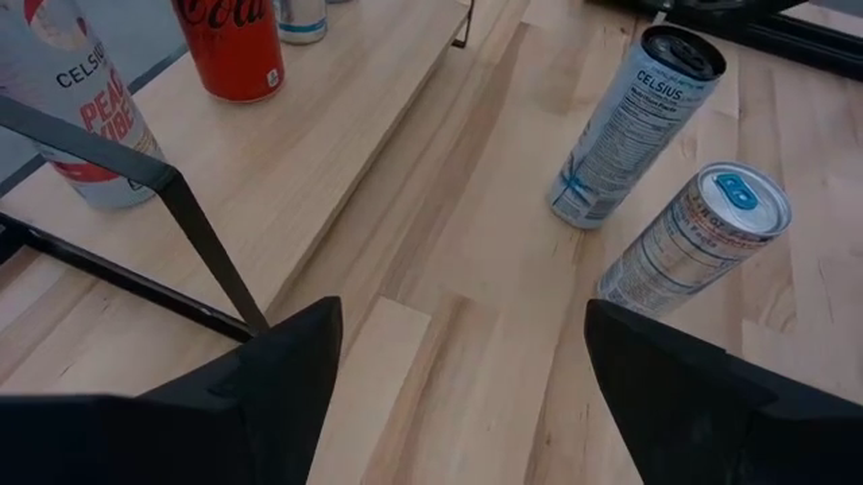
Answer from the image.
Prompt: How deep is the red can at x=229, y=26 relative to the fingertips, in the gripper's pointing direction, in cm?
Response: 23.4 cm

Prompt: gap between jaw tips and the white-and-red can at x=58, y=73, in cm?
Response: 24.2 cm

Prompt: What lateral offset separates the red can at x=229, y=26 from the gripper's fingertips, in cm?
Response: left: 15.2 cm

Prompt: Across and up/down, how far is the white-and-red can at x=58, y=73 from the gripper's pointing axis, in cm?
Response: left: 19.4 cm / up: 6.3 cm

